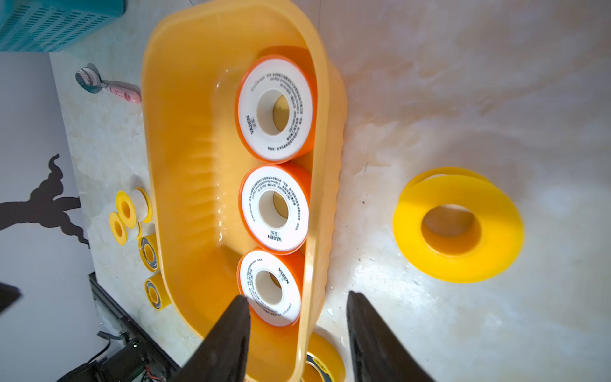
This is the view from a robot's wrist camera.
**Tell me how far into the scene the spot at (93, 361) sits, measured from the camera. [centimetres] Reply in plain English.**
Relative to the camera, the spot at (93, 361) sits at a depth of 40.7 centimetres.

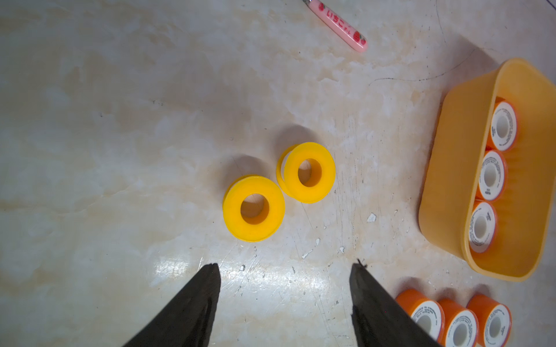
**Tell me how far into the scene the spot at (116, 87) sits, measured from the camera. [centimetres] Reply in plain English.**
Relative to the camera, the spot at (116, 87) sits at a depth of 16.2 centimetres.

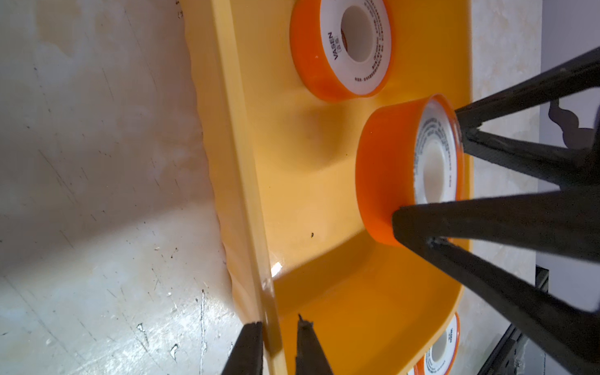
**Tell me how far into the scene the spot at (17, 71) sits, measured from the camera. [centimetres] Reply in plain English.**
Relative to the camera, the spot at (17, 71) sits at a depth of 9.0 centimetres.

